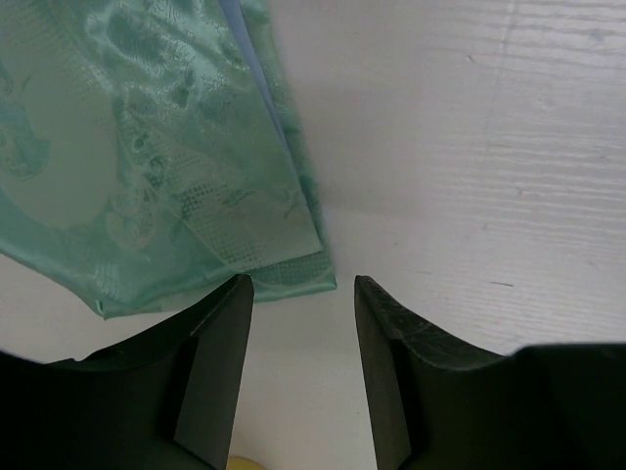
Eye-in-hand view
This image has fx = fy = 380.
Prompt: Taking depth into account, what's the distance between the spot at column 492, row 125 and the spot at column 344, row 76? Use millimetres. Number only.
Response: 61

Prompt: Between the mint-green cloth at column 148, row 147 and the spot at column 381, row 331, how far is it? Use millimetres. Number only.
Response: 136

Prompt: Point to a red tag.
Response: not in view

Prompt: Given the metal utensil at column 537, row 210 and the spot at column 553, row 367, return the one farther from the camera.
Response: not visible

